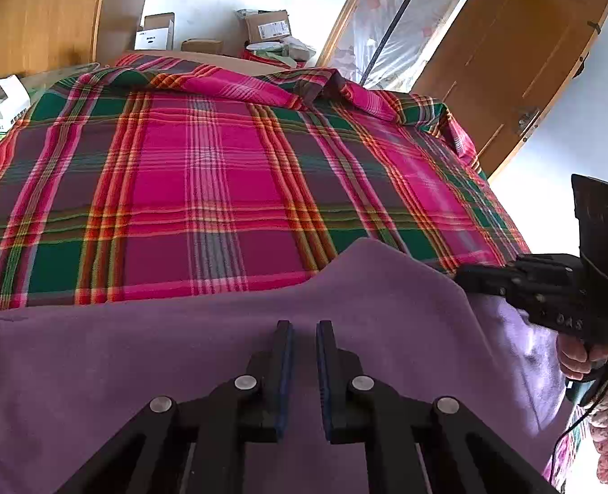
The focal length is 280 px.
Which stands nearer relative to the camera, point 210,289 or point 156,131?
point 210,289

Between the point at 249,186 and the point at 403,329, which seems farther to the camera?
the point at 249,186

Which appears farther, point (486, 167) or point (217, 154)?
point (486, 167)

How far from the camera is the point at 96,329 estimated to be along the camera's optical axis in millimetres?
95

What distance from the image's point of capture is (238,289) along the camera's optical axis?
155 mm

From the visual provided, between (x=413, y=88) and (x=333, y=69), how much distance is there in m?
1.871

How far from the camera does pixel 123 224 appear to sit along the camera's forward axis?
15.0cm

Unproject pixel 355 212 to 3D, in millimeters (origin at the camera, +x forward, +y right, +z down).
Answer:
(236, 45, -30)

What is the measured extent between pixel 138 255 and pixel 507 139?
1.453 m

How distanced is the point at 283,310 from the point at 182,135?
0.610 feet

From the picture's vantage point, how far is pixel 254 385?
0.074m

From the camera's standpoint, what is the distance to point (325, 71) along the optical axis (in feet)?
1.053

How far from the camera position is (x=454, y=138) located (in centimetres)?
48.3

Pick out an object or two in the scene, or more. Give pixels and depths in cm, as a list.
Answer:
- plaid bed (229,174): 21.1 cm
- purple garment (174,367): 10.1 cm

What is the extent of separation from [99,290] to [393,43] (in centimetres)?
203.3

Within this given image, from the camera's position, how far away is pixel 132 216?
15.5 centimetres

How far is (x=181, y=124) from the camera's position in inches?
9.04

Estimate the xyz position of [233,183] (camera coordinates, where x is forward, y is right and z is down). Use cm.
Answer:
(20.6, -5.5, -4.9)
